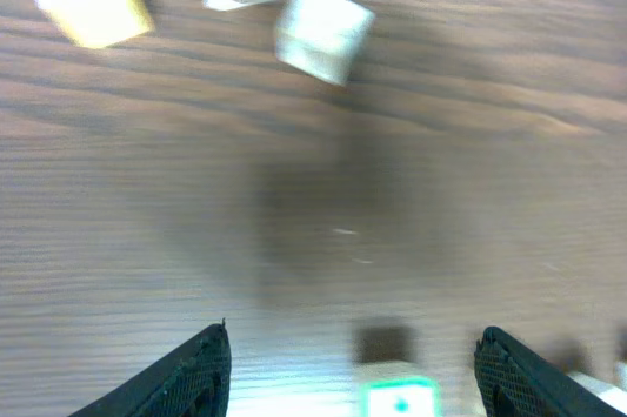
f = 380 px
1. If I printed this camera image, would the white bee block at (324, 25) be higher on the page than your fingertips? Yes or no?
Yes.
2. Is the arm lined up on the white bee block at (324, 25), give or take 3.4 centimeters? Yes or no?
no
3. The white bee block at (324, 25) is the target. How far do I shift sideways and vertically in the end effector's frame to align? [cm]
It's 1.4 centimeters left and 7.2 centimeters up.
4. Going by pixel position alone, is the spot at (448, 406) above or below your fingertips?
In the image, the spot at (448, 406) is below the fingertips.
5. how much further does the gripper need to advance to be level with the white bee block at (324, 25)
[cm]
Around 13.0 centimeters forward.
